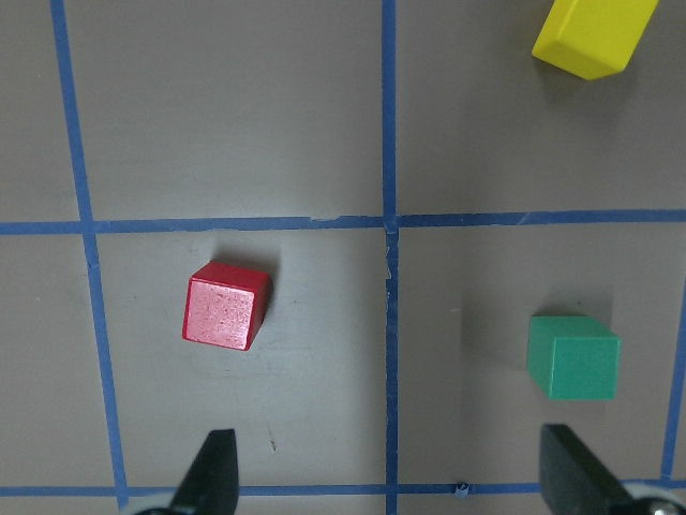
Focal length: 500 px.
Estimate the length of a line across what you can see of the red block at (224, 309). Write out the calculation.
True size: about 6.2 cm
Edges: (218, 344), (232, 266)
Apparent size = sqrt((232 - 218)^2 + (344 - 266)^2) = 79 px
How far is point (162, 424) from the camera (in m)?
0.43
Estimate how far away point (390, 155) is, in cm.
37.8
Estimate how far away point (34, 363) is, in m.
0.42
